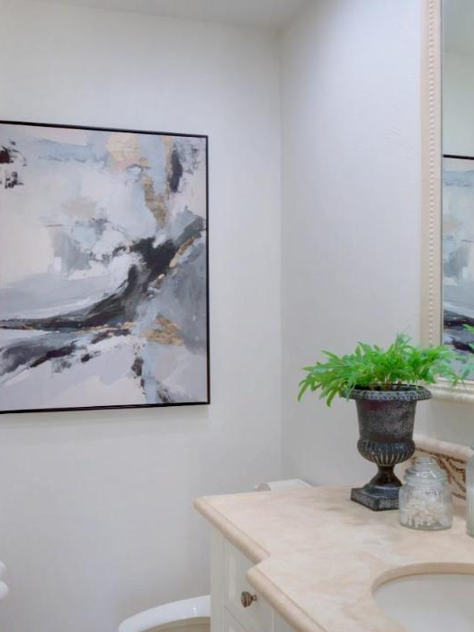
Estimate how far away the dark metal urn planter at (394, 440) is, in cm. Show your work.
Endpoints: (391, 387), (390, 510)
Physical size ≈ 28.6 cm
Apparent size = √((391 - 390)² + (510 - 387)²) = 123 px
Focal length ≈ 680 px
Distance = focal length · physical size / apparent size = 680 · 28.6 / 123 = 158.1 cm
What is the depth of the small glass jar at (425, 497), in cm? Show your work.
Endpoints: (424, 454), (424, 530)
Physical size ≈ 16.3 cm
Apparent size = 530 - 454 = 76 px
Distance = focal length · physical size / apparent size = 680 · 16.3 / 76 = 145.8 cm
